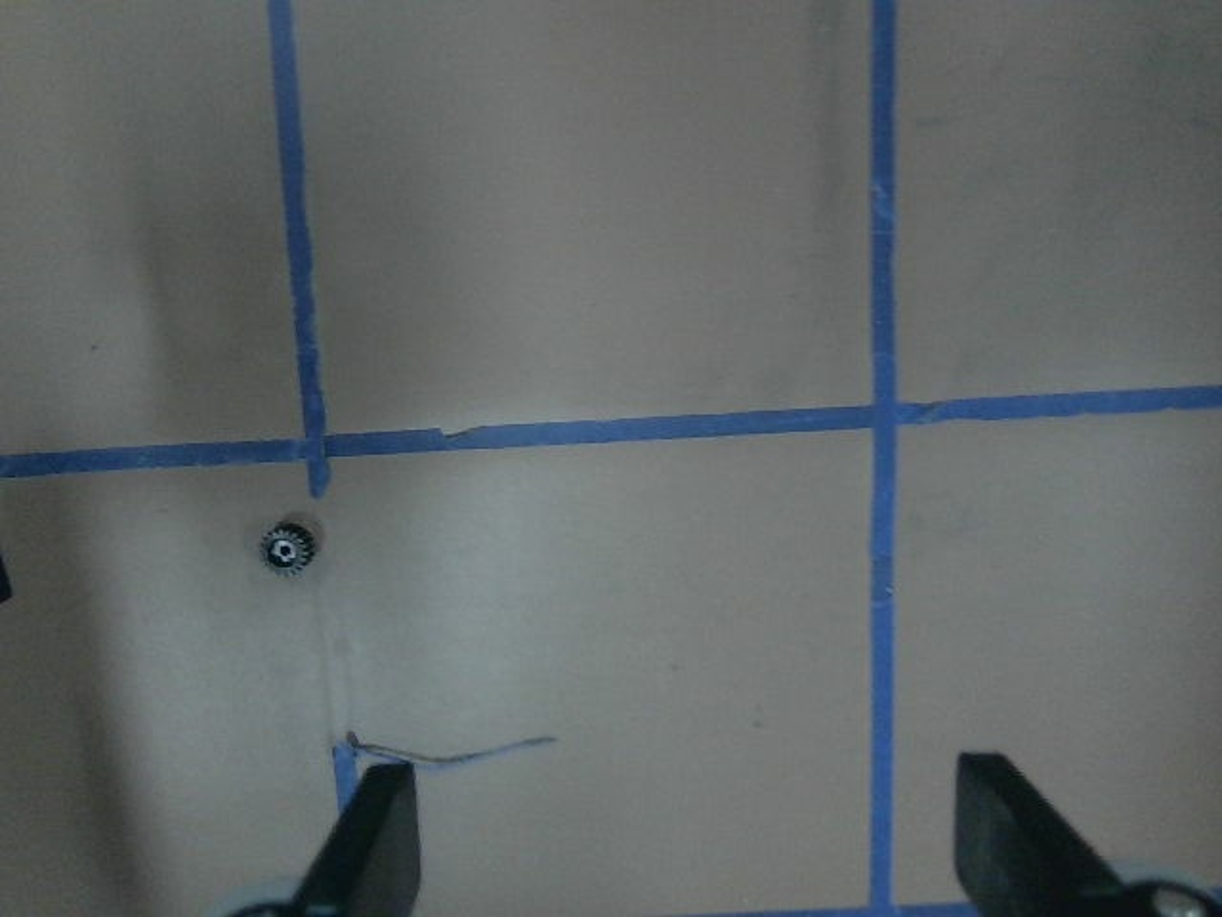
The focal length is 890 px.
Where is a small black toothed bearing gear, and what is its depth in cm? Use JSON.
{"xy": [287, 549], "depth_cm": 39.0}
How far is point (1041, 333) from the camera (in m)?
0.38
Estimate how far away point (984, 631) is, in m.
0.40
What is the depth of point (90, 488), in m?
0.39
